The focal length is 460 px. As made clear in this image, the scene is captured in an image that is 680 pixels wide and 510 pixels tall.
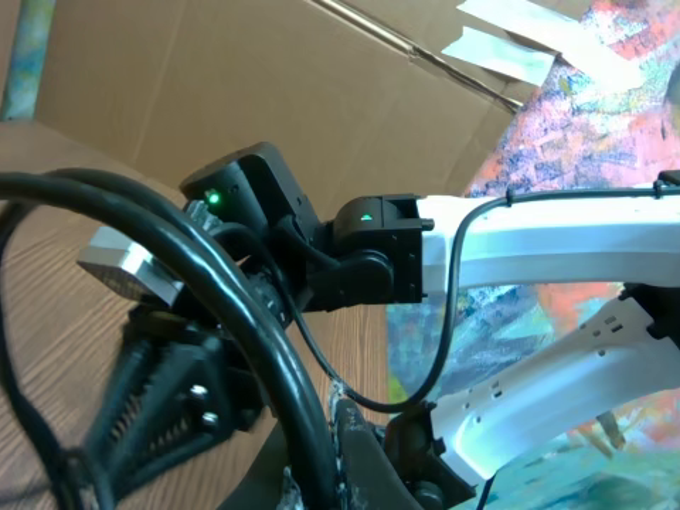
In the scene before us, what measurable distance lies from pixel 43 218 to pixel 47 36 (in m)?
0.391

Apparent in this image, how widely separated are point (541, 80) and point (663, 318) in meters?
0.582

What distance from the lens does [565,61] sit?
779mm

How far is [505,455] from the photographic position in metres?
0.385

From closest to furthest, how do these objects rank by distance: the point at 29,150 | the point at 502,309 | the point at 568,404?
the point at 568,404, the point at 29,150, the point at 502,309

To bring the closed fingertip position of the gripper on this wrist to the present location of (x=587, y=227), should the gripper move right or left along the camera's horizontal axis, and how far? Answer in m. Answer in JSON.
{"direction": "right", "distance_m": 0.162}

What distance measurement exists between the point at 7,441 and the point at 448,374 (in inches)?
34.63

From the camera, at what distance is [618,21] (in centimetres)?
74.8

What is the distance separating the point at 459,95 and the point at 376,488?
830mm

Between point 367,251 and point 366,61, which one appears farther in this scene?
point 366,61

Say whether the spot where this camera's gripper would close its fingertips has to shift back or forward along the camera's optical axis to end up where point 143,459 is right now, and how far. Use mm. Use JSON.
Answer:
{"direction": "forward", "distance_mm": 138}

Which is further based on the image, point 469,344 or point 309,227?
point 469,344

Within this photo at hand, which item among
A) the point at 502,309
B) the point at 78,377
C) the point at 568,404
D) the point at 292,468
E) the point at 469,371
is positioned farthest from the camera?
the point at 469,371

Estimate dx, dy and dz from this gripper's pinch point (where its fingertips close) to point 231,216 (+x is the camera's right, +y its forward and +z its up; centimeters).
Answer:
(-6.9, 21.0, 6.0)

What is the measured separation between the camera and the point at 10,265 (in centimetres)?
55.6

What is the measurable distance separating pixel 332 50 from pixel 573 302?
0.697 m

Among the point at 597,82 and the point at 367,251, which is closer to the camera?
the point at 367,251

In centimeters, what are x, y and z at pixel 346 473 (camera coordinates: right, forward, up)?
(0.1, 6.5, -3.1)

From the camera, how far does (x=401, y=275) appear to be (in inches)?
12.20

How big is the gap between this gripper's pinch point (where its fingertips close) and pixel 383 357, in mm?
704

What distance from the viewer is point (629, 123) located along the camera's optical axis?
0.815 meters

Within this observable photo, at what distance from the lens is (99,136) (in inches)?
34.94

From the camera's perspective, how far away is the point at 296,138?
85.5 cm

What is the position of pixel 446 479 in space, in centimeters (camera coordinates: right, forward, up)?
(9.0, 38.6, -18.8)

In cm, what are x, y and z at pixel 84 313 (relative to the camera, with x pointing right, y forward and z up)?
(-31.2, 55.2, -7.2)

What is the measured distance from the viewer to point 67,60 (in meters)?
0.831

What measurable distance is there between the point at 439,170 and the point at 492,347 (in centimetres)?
43.3
